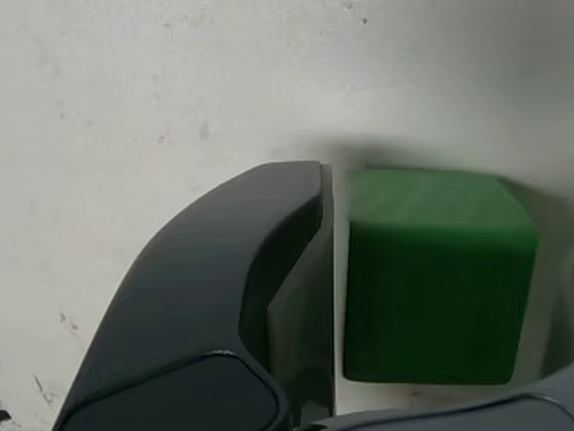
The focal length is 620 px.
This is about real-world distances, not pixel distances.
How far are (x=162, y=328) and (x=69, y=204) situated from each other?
0.129 m

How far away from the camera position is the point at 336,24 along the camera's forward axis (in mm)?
153

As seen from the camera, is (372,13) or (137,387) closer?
(137,387)

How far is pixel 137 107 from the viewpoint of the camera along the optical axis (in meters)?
0.177

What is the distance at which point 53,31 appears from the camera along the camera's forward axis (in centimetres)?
17.3

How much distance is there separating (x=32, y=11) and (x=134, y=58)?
0.030 metres

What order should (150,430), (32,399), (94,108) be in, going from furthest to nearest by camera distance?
(32,399)
(94,108)
(150,430)

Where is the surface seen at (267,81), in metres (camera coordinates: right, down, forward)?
(-0.005, -0.034, 0.164)

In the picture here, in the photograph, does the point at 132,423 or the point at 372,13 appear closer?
the point at 132,423

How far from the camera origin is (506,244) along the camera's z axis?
0.392ft

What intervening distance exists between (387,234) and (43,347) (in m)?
0.162

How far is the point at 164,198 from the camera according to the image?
0.188m

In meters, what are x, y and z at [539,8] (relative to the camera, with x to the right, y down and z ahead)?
(0.057, -0.046, 0.139)

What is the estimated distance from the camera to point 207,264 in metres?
0.092

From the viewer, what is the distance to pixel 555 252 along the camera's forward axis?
6.45 inches

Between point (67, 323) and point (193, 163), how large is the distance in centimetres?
8.5

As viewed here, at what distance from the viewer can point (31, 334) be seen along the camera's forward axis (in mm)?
229

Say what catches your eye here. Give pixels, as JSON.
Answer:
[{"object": "green cube", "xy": [434, 302]}]
